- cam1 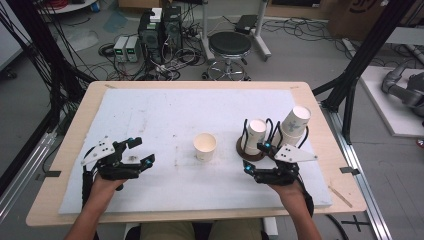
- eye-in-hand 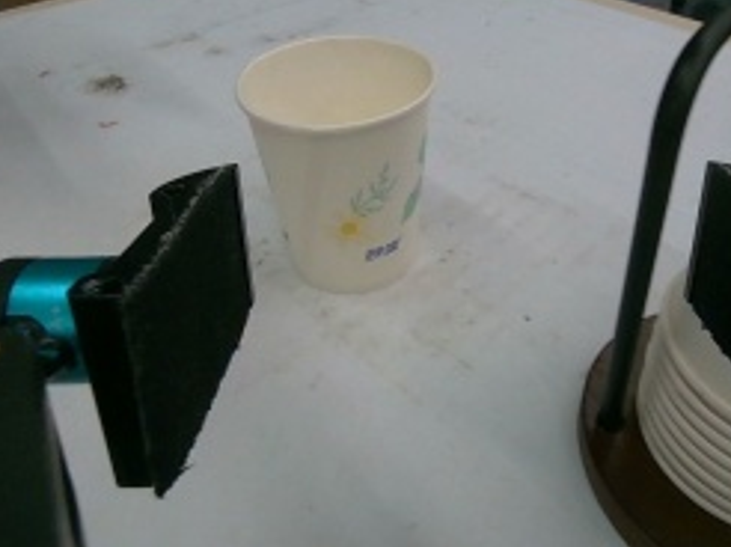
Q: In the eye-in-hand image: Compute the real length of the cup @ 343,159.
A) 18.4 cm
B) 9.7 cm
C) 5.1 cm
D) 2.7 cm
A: B) 9.7 cm
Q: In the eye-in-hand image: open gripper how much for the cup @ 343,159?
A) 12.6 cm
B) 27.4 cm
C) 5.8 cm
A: C) 5.8 cm
